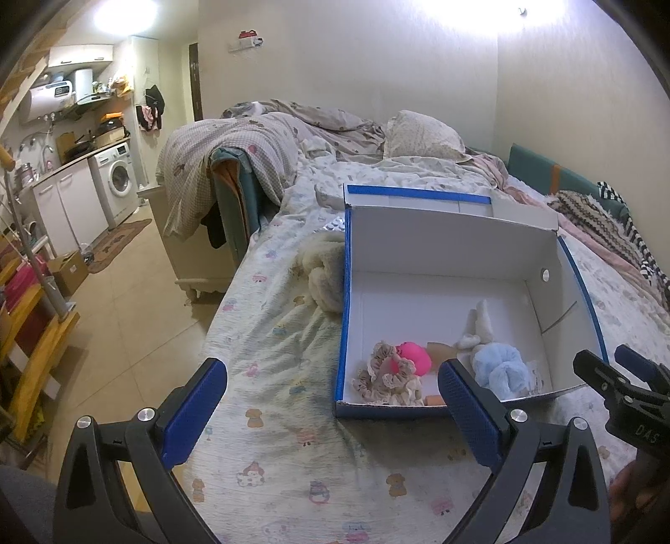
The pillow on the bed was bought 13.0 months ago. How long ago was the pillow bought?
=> 13.0 months ago
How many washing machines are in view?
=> There is one washing machine.
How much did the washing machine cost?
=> I can't tell the washing machine's price from the photo.
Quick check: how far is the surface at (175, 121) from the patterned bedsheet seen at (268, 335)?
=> 376.5 cm
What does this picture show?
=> It shows a room with an unmade bed holding an open box with a few small soft items inside, with gripper jaws in the foreground and a kitchen area with a washing machine in the background.
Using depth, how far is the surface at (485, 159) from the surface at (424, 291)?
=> 108.0 cm
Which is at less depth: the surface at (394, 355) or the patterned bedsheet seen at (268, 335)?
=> the surface at (394, 355)
